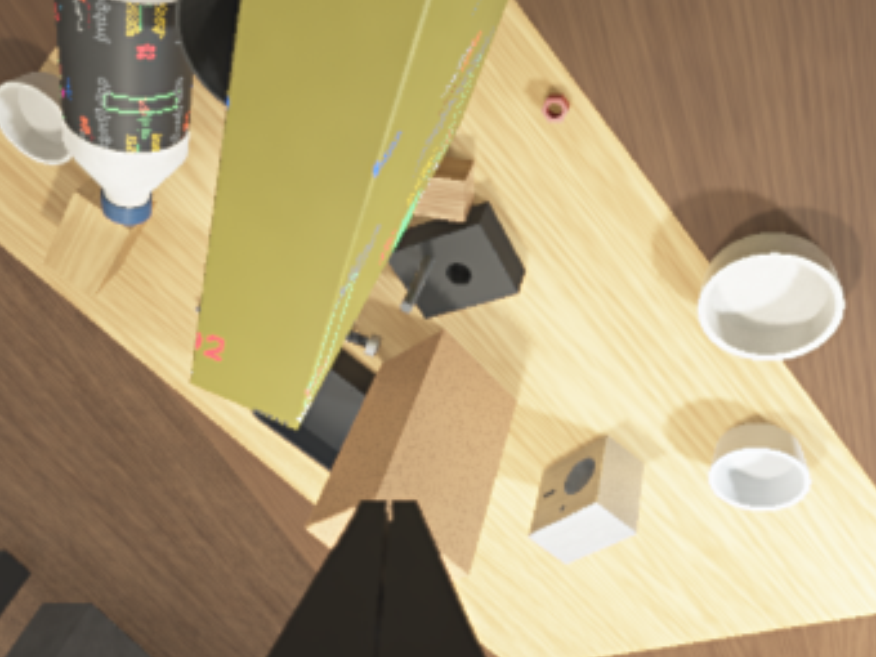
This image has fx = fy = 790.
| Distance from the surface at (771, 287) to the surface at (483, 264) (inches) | 6.5 |
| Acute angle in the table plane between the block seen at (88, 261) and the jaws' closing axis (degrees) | 52 |
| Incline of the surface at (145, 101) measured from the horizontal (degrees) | 45 |
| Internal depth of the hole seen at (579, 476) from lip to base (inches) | 0.4 |
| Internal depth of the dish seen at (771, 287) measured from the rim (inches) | 0.8 |
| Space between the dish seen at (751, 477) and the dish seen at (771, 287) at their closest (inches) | 2.9 |
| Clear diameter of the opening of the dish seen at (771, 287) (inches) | 2.7 |
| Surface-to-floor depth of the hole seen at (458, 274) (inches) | 0.5 |
